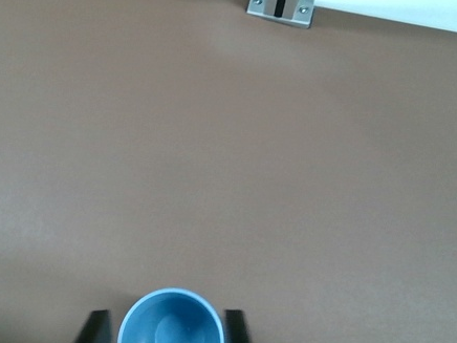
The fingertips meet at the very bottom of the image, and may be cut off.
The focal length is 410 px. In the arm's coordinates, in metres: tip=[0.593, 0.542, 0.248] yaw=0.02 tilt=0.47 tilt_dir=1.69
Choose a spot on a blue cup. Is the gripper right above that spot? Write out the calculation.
Blue cup: pixel (171, 322)
Spot straight below the gripper: (192, 331)
Offset right in the image ≈ -0.020 m
Offset up in the image ≈ 0.007 m
Image right, in the arm's axes = (cos(yaw), sin(yaw)) = (cos(0.02), sin(0.02)) = (1.000, 0.020)
Image up, in the arm's axes = (-sin(yaw), cos(yaw)) = (-0.020, 1.000)
Move = offset right × image right + offset up × image up = -0.020 × (1.000, 0.020) + 0.007 × (-0.020, 1.000) = (-0.020, 0.007) m
Target = tip + move = (0.593, 0.542) + (-0.020, 0.007) = (0.573, 0.549) m
Length of the move = √((-0.020)² + 0.007²) = 0.021 m
Lined up (within 0.02 m)? 0.021 ≥ 0.02, so no
